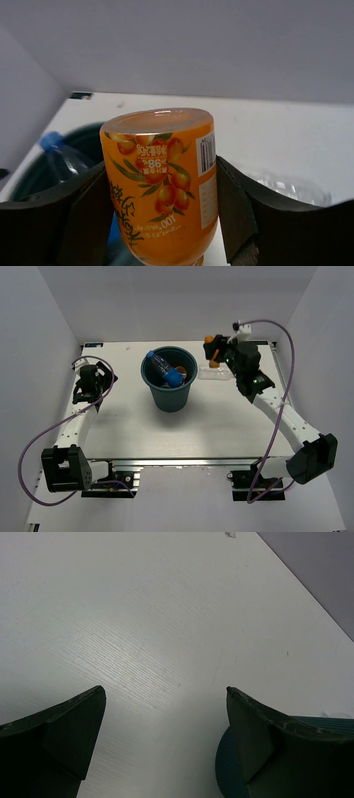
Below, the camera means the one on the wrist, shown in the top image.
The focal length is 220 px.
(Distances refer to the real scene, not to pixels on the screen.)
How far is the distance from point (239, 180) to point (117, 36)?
22.73 inches

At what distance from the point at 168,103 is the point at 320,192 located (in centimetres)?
45.2

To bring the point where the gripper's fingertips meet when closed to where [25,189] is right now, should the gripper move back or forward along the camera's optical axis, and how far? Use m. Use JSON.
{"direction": "forward", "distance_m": 0.172}

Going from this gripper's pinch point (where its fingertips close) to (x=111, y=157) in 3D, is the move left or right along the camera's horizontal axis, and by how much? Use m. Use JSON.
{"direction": "left", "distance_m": 0.025}

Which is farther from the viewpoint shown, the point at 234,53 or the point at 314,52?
the point at 234,53

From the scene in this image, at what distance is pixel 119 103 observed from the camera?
73.8cm

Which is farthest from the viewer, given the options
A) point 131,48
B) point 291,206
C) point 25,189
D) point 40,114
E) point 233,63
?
point 40,114

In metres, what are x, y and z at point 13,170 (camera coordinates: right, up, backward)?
(-0.559, -0.116, -0.731)

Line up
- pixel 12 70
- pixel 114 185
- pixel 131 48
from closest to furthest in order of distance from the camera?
1. pixel 114 185
2. pixel 131 48
3. pixel 12 70

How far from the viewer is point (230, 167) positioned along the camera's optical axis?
0.12 m

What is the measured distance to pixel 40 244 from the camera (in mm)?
62

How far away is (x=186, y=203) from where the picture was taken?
106 mm

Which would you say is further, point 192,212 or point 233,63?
point 233,63

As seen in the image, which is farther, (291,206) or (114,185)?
(114,185)

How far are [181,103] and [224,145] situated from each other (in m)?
0.20

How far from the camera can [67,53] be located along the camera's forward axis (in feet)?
2.26

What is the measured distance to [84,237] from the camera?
8.9 centimetres

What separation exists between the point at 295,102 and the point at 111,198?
55.8 cm

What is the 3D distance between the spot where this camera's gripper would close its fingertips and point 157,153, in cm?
5.3

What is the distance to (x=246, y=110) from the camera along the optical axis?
574mm

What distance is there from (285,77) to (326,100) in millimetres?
119

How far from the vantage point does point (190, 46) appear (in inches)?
20.47

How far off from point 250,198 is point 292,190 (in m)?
0.42

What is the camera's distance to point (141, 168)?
9.9 centimetres

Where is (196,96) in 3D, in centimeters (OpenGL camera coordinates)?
(5.9, 12.1, -65.4)

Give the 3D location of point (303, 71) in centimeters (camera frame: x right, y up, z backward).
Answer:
(28.2, 14.3, -47.7)

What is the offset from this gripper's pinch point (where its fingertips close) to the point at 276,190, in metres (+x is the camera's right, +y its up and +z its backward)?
(0.211, -0.095, -0.295)
